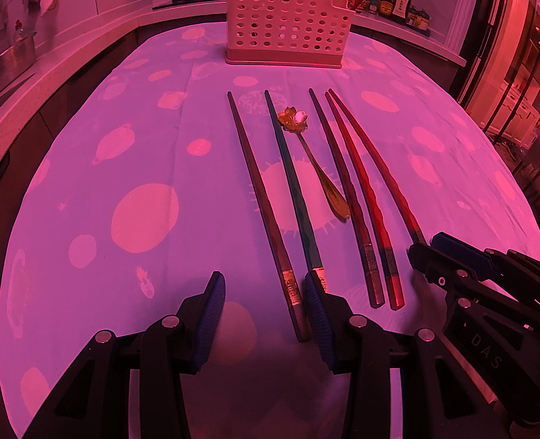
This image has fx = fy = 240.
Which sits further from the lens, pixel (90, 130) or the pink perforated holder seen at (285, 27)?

The pink perforated holder seen at (285, 27).

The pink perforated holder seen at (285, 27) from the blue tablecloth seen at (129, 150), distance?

~25.9 cm

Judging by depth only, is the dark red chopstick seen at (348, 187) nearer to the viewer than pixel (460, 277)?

No

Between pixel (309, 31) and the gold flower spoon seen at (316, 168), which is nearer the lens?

The nearer one is the gold flower spoon seen at (316, 168).

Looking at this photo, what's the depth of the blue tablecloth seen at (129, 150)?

Roughly 17.5 cm from the viewpoint.

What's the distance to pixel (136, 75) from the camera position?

About 26.0 cm from the camera.

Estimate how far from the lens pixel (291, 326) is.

Around 11.6 cm.

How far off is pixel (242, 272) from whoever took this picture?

About 13.0 cm.

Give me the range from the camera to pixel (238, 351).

I'd say 10.6 cm.

